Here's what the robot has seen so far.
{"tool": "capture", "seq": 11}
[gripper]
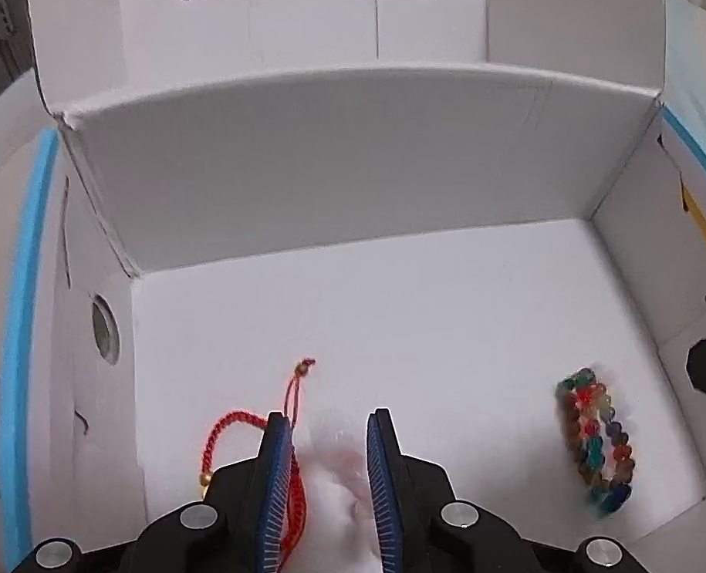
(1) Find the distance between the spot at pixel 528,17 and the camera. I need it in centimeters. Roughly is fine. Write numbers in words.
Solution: Thirty-five centimetres.
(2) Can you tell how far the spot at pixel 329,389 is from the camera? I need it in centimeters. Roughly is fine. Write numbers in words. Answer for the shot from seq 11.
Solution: Twenty-four centimetres.
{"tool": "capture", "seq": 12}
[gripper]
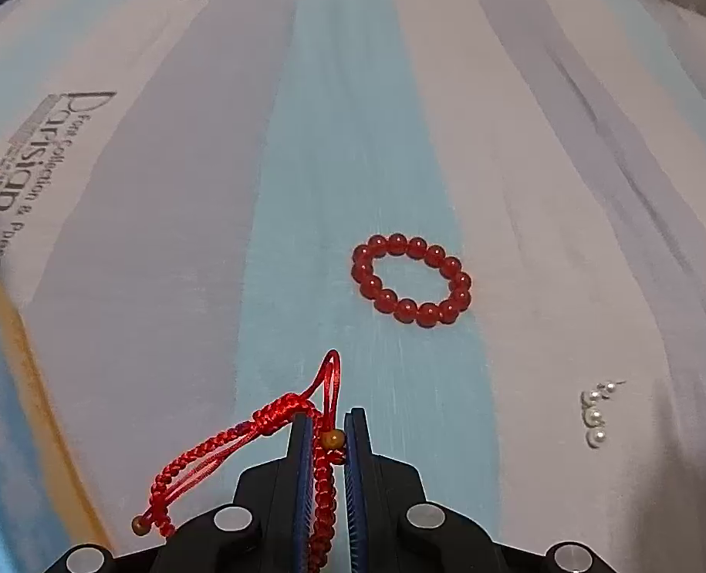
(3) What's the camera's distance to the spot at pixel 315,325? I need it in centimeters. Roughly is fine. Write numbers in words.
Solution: Twenty-eight centimetres.
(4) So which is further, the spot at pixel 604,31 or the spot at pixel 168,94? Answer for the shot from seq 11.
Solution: The spot at pixel 604,31.
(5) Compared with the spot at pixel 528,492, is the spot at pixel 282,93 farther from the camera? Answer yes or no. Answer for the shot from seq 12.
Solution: Yes.
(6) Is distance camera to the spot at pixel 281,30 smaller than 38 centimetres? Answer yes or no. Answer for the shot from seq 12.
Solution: No.
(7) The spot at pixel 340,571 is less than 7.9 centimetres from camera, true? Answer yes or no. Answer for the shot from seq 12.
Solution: No.
